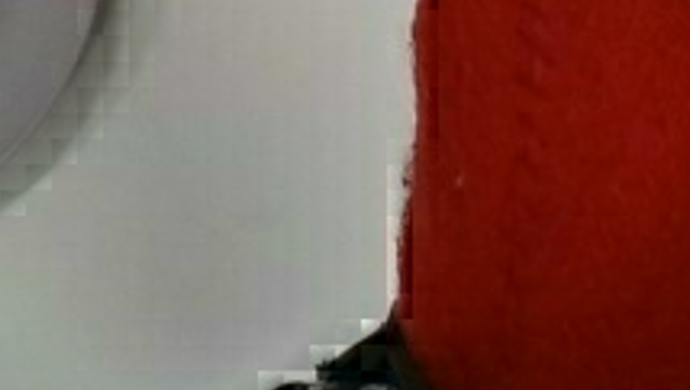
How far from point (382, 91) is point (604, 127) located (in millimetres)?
208

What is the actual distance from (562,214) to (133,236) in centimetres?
23.0

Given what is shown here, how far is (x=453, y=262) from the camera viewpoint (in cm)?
13.8

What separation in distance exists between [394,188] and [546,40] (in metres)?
0.203

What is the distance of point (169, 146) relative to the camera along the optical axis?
34.2 cm

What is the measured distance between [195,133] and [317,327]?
0.078 m

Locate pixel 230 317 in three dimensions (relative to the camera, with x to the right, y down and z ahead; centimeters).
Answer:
(-3.8, 4.1, 33.4)

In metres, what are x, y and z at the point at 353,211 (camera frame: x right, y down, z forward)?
(0.003, 0.005, 0.335)

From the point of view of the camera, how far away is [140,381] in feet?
1.096

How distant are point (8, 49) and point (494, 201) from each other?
0.806 ft

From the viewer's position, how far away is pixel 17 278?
343mm

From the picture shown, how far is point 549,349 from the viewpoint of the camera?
13.6 cm

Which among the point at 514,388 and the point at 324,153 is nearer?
the point at 514,388

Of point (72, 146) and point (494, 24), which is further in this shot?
point (72, 146)

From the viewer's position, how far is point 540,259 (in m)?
0.135

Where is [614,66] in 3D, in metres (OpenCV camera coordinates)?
(0.037, -0.018, 0.134)

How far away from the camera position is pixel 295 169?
1.109 ft

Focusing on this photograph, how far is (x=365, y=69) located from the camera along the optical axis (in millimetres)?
341

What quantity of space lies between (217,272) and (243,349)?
2.7 cm

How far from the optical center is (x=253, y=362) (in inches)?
13.05

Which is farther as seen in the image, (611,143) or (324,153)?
(324,153)
